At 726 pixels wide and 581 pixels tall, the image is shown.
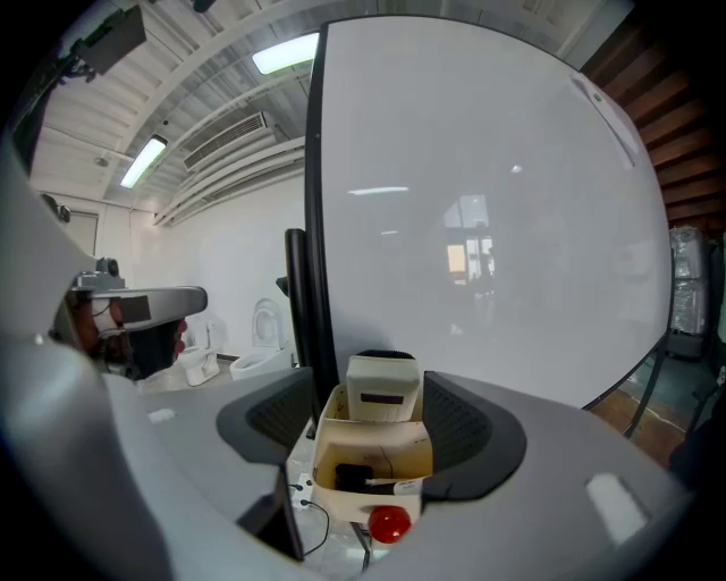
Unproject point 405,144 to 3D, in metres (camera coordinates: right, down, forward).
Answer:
(0.043, -0.151, 0.149)

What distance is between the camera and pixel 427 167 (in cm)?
14.9

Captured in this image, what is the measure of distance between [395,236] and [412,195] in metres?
0.045

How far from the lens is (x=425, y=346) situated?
16.3 cm

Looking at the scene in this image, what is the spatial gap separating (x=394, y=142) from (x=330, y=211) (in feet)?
0.338

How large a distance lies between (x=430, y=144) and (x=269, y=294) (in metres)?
2.415

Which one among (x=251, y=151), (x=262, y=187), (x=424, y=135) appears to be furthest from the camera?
(x=262, y=187)

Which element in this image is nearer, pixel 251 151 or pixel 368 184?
pixel 368 184

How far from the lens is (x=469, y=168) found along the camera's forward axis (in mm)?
144

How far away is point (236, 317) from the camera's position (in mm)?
2202

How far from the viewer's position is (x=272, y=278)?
212.5 centimetres

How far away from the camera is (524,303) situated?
14.8cm

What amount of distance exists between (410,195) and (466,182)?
0.064 meters

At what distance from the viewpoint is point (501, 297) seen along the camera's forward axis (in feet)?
0.494

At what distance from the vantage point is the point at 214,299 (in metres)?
2.258

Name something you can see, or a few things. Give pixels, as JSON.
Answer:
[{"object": "small cardboard box", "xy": [373, 454]}, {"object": "eraser", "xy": [386, 388]}]

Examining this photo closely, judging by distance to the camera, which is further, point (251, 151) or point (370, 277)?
point (251, 151)

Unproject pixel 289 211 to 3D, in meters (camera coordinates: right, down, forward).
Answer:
(-1.001, -1.013, 2.077)
